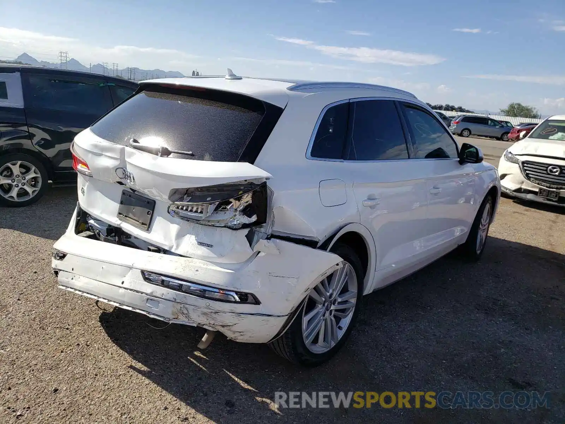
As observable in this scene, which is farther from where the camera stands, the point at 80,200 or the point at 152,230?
the point at 80,200

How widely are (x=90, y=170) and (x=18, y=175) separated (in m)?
4.05

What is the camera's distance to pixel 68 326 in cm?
346

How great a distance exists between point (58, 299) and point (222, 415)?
1887mm

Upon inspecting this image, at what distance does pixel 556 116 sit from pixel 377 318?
8404 millimetres

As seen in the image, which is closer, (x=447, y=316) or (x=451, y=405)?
(x=451, y=405)

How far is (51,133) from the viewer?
6656mm

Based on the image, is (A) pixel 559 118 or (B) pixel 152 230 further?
(A) pixel 559 118

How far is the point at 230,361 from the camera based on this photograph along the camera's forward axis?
10.6 ft

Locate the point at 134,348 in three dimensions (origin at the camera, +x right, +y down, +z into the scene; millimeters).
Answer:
(-984, 906, 3273)

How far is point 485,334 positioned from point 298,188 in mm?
2235

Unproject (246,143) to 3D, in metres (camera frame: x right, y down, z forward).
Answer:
(-0.20, -0.38, 2.73)

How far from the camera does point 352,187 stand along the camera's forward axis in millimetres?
3248

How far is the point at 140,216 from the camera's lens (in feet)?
9.35

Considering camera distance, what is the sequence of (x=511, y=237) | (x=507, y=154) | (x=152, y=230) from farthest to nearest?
(x=507, y=154)
(x=511, y=237)
(x=152, y=230)

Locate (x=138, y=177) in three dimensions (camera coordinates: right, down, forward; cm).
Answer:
(-80, -19, 274)

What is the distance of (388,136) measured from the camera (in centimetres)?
387

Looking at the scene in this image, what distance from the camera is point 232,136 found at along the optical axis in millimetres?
2775

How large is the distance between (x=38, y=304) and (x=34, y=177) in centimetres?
344

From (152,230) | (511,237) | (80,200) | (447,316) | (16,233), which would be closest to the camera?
(152,230)

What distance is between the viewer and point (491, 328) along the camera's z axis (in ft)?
13.4

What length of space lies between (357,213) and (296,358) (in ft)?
3.29

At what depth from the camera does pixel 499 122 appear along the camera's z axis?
33.0 metres
